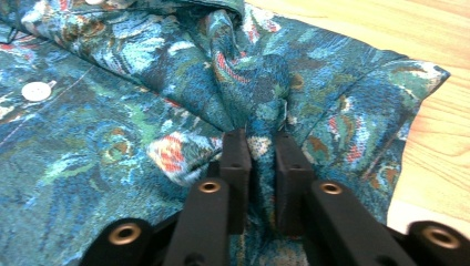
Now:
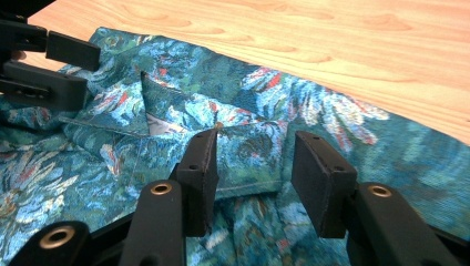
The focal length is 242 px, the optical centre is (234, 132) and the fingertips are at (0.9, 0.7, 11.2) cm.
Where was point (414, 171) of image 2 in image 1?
[304, 48]
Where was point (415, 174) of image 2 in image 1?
[304, 50]
